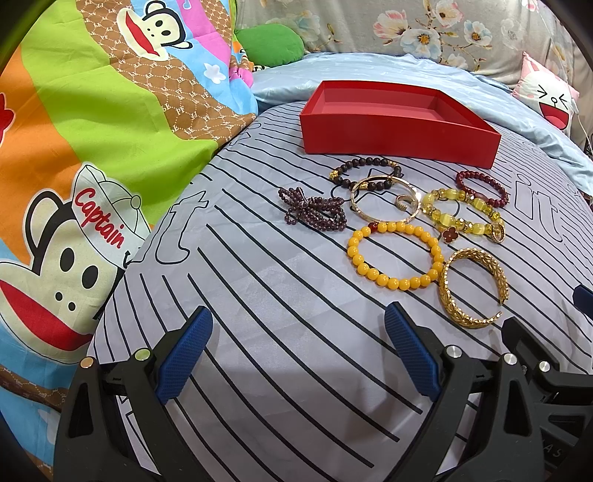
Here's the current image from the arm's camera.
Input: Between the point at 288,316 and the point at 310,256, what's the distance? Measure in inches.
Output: 1.8 in
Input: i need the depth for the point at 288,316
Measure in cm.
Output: 13.1 cm
